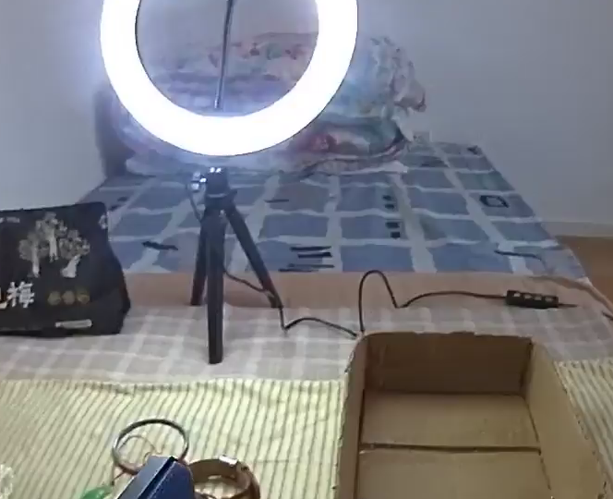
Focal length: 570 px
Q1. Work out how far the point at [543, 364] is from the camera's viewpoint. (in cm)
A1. 45.8 cm.

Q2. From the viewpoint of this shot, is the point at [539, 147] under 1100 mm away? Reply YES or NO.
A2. NO.

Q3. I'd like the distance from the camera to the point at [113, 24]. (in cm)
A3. 52.3 cm.

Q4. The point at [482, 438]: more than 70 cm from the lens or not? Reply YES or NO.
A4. NO.

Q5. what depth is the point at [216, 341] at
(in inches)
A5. 23.8 in.

